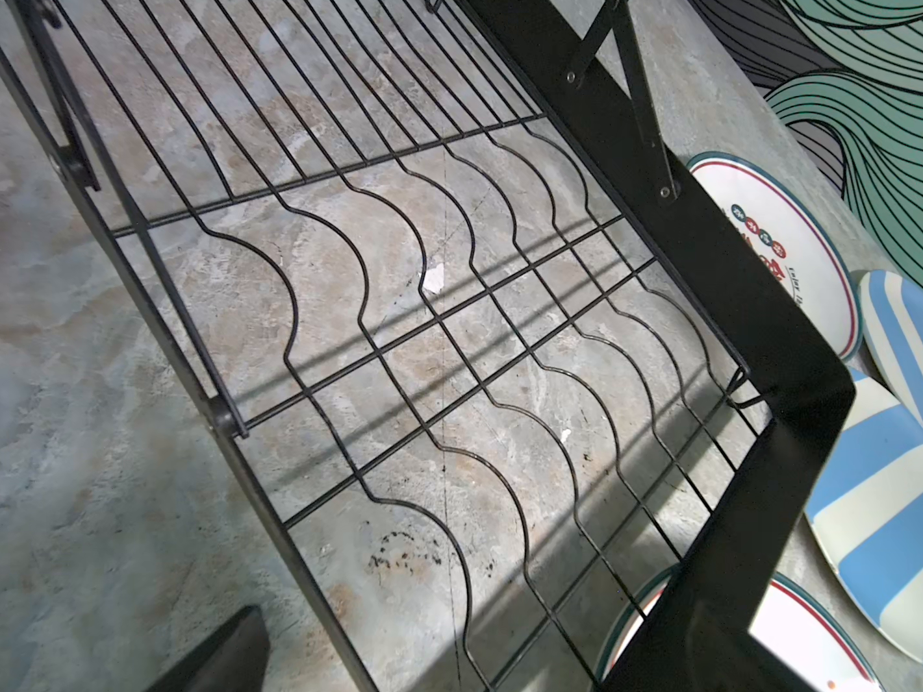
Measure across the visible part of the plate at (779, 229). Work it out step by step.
Actual size ≈ 19.2 cm
Edge pixels: (717, 152), (860, 329)
Apparent size = √((860 − 717)² + (329 − 152)²) = 228 px
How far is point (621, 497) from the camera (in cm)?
23.3
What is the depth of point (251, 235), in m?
0.207
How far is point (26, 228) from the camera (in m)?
0.178
